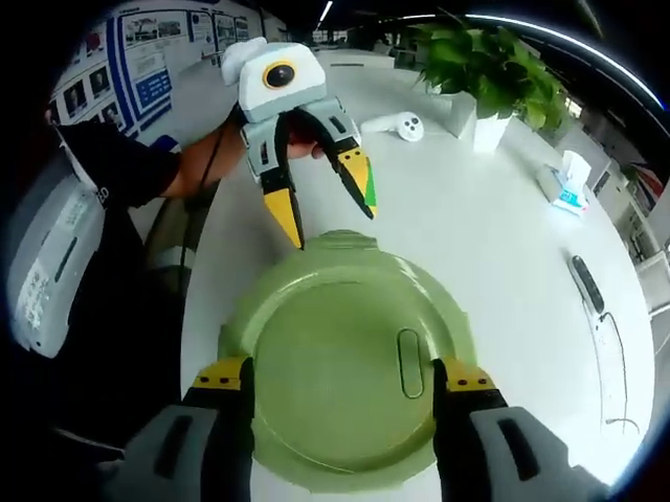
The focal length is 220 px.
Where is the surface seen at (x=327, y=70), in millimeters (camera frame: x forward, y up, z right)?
(943, 1094, -112)

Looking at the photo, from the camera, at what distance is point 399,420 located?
0.096 meters

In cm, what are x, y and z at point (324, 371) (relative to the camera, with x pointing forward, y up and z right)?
(11.3, -6.4, -1.3)

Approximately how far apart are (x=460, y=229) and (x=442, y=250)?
0.052m

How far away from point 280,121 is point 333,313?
0.570ft

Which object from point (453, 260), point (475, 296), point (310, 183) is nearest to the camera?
point (475, 296)

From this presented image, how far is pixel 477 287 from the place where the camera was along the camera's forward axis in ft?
0.734

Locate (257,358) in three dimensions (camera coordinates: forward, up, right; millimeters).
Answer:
(113, -59, -52)

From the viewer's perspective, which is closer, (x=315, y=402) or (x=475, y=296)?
(x=315, y=402)

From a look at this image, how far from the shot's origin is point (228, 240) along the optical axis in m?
0.257

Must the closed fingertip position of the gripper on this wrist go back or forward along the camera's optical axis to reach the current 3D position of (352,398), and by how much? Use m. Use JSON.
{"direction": "back", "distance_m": 0.023}

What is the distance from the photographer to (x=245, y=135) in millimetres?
167

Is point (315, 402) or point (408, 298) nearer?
point (315, 402)

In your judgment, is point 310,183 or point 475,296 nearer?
point 475,296

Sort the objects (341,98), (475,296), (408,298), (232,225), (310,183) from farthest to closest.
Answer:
(341,98) → (310,183) → (232,225) → (475,296) → (408,298)

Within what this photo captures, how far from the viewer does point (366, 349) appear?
0.124 metres

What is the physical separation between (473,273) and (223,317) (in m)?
0.287

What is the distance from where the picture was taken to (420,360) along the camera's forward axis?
0.396 feet

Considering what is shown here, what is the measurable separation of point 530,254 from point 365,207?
11.02 inches

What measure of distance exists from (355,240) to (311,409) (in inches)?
4.55

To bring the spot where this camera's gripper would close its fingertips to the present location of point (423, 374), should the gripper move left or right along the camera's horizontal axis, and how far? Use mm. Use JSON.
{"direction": "right", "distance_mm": 35}

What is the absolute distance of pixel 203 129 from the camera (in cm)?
93.8

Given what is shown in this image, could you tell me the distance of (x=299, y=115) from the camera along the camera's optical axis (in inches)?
6.82

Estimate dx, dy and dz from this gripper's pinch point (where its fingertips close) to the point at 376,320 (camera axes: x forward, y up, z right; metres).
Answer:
(0.006, 0.016, 0.007)

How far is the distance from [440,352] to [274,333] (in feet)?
0.339

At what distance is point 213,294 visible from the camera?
215 mm

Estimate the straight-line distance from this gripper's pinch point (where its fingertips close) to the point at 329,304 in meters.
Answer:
0.035
